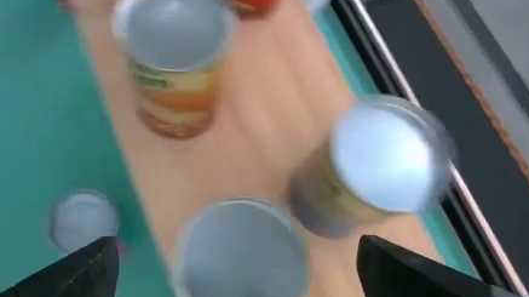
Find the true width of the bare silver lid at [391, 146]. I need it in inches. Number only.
2.7

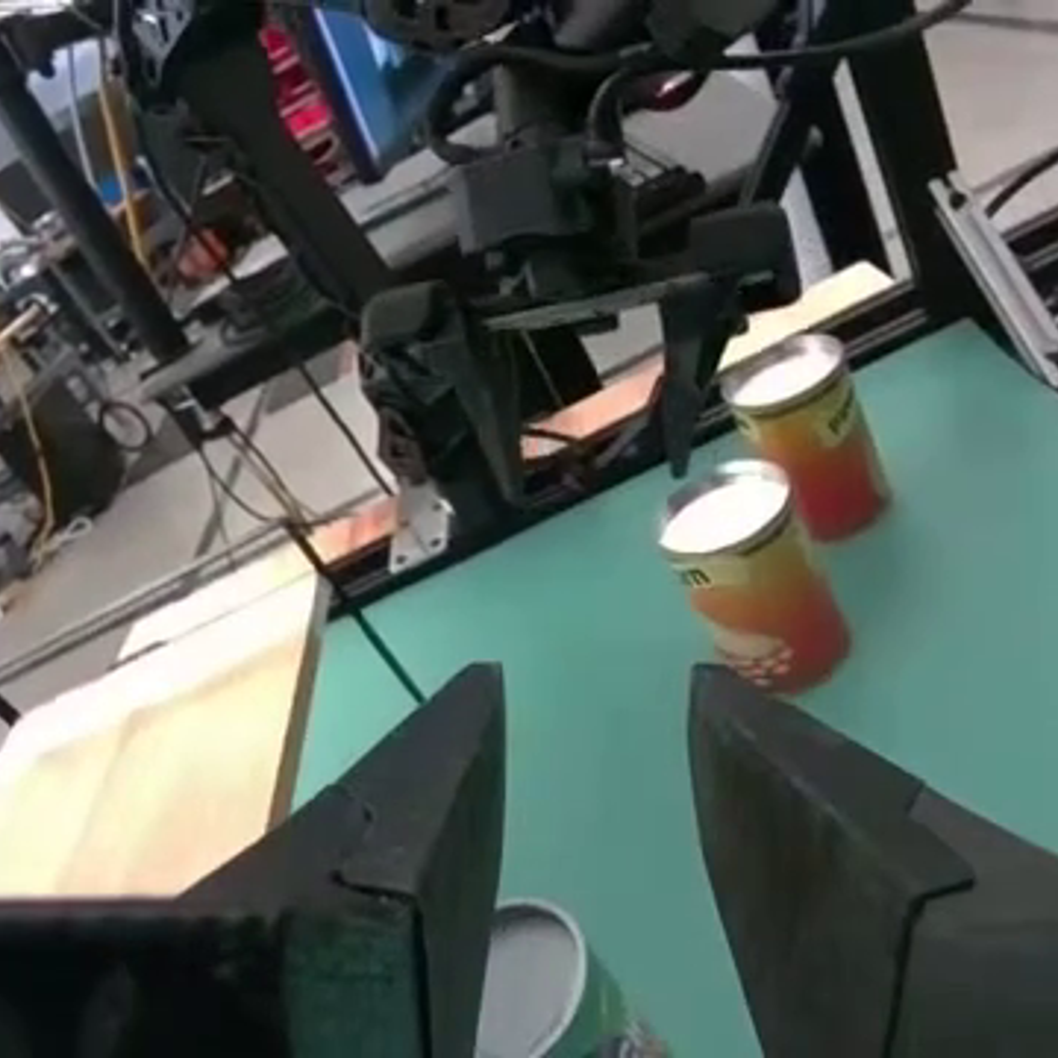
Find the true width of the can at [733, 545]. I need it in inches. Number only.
2.3

